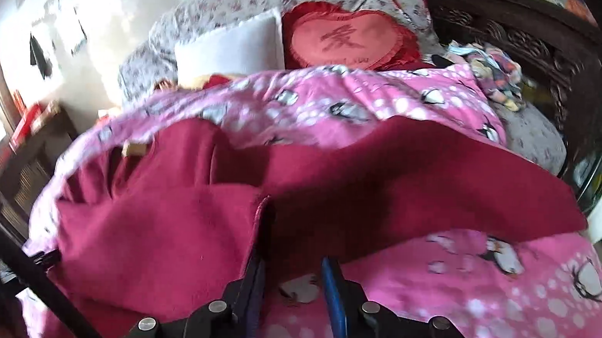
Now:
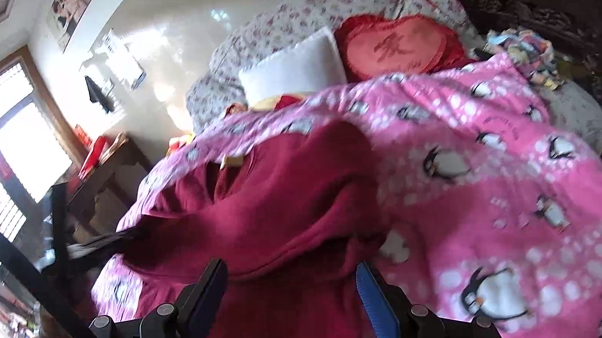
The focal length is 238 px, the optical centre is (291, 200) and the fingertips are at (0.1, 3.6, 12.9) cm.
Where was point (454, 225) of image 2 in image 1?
[381, 265]
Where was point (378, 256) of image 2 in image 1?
[279, 292]
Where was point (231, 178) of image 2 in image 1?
[131, 169]
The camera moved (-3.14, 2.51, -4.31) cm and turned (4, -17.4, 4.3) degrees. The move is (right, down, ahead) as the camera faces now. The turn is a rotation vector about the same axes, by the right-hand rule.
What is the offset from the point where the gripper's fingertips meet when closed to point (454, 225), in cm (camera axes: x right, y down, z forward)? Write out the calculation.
Same point in image 1: (381, 265)
Lens distortion: significant, but it mostly cancels in the depth
Without the rotation = (381, 265) rotated by (-4, 17.4, -4.3) degrees = (488, 286)
Disparity in y = 286 - 225 = 61 px
Pixels from centre = 286 - 200 = 86 px
Depth = (focal length * move down - pixels from centre * move ahead) / disparity = (238 * 2.51 - 86 * (-4.31)) / 61 = (597.38 - (-370.66)) / 61 = 968.04 / 61 = 15.9 cm
Right of the camera ≈ 13.2 cm
Down from the camera ≈ 2.1 cm
Offset = (right, down, depth) - fingertips = (13.2, 2.1, 15.9) - (0.1, 3.6, 12.9) = (13.1, -1.5, 3.0) cm
Between the fingers? no
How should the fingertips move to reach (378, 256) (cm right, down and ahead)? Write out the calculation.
Same point in image 1: (279, 292)
Lens distortion: small
Without the rotation = (279, 292) rotated by (-4, 17.4, -4.3) degrees = (362, 313)
Disparity in y = 313 - 256 = 57 px
Pixels from centre = 313 - 200 = 113 px
Depth = (focal length * move down - pixels from centre * move ahead) / disparity = (238 * 2.51 - 113 * (-4.31)) / 57 = (597.38 - (-487.03)) / 57 = 1084.41 / 57 = 19.0 cm
Right of the camera ≈ 7.4 cm
Down from the camera ≈ 4.8 cm
Offset = (right, down, depth) - fingertips = (7.4, 4.8, 19.0) - (0.1, 3.6, 12.9) = (7.3, 1.2, 6.1) cm
Between the fingers? no
